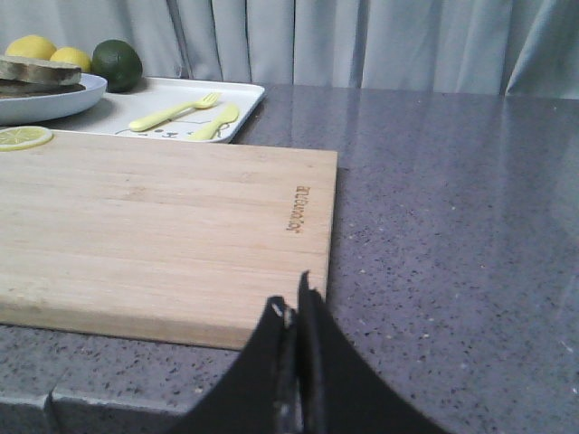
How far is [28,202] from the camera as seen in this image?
30.5 cm

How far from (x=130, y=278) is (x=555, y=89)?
28.66 inches

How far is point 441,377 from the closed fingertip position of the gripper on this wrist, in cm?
11.7

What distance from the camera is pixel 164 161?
0.379 metres

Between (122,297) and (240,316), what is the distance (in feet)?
0.198

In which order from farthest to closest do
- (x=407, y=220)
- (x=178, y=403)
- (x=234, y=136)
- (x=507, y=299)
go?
1. (x=234, y=136)
2. (x=407, y=220)
3. (x=507, y=299)
4. (x=178, y=403)

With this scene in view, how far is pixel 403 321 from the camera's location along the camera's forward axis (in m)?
0.234

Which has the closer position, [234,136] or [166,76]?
[234,136]

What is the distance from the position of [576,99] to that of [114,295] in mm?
756

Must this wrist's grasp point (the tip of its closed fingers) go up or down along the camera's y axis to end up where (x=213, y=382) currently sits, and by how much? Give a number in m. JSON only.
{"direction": "down", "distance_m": 0.045}

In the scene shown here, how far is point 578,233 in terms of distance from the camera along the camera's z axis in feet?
1.059

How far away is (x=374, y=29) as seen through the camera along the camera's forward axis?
27.33 inches

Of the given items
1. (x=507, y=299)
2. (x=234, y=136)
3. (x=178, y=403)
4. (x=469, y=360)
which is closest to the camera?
(x=178, y=403)

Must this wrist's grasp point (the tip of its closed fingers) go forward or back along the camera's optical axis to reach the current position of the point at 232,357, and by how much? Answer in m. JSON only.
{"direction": "forward", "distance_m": 0.093}

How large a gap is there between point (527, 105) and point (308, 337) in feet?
2.309

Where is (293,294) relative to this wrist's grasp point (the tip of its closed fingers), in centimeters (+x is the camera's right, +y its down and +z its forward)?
(0.0, 1.2, 10.9)

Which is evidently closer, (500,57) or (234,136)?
(234,136)

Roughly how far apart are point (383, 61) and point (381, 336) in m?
0.585

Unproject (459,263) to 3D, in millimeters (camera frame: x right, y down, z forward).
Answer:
(109, 36, 284)

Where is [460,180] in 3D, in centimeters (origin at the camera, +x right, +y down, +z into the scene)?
(15.8, -2.4, 40.6)

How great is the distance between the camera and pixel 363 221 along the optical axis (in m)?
0.328

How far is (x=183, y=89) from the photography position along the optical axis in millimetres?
670

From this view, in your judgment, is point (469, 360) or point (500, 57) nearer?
point (469, 360)

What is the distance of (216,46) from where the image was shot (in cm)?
74.6

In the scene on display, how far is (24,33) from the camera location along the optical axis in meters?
0.758

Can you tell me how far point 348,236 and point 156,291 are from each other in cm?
13.9

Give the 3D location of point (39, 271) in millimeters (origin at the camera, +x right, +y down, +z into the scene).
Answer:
(-131, 34, 237)
